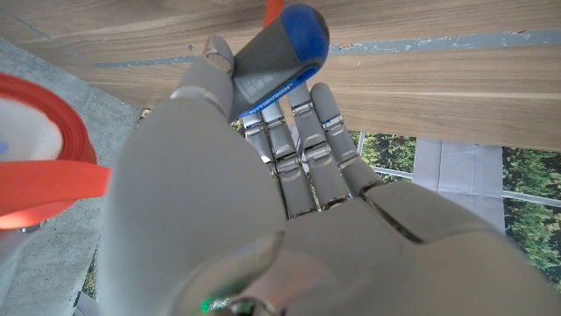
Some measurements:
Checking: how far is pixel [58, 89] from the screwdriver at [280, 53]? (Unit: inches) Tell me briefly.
Looks like 36.5 in.
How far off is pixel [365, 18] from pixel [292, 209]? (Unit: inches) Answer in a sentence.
The distance is about 8.9 in.
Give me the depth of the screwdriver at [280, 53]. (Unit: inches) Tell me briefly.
Estimated at 4.0 in.
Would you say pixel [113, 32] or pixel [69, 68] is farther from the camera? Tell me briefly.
Farther: pixel [69, 68]
